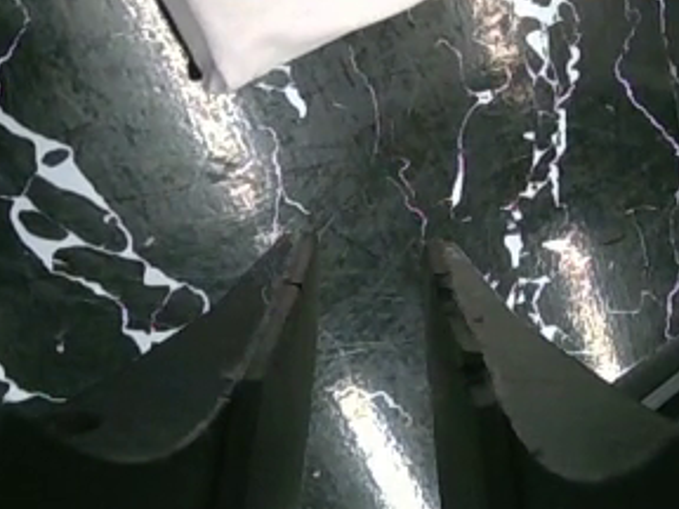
Question: Where along the depth axis is point <614, 24>, counting from the camera?
Answer: 31.8 centimeters

Question: Need the farther of point <602, 144> and point <246, 156> from the camera.
Answer: point <602, 144>

Question: Quick one: depth of point <397, 276>?
Answer: 31.7 centimeters

Question: Which of these is closer to the viewer: point <12, 187> or point <345, 451>?
Answer: point <12, 187>

Question: Compute the depth of point <477, 491> in camera coordinates.
Answer: 9.2 centimeters

